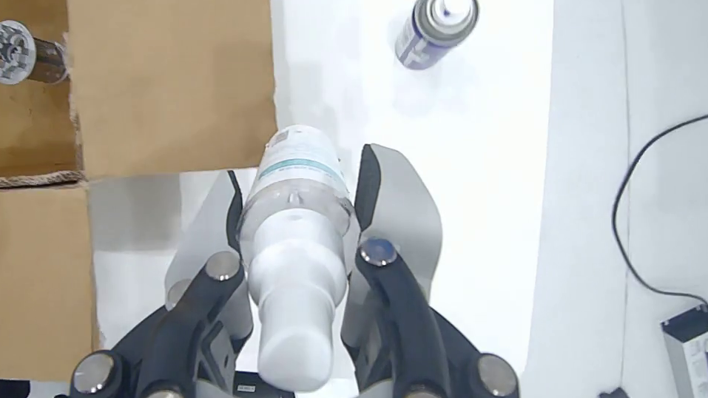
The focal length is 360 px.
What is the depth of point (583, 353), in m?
0.853
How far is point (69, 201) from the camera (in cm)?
22.1
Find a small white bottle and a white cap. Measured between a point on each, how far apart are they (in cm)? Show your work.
Small white bottle: pixel (299, 232), depth ≈ 8.6 cm
White cap: pixel (454, 2), depth ≈ 23.6 cm
Gap in the image plane ≈ 15.7 cm
Depth gap = 23.6 - 8.6 = 15.0 cm
Distance = √(gap in the image plane² + depth gap²) = √(15.7² + 15.0²) = 21.7 cm
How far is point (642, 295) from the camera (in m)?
0.834
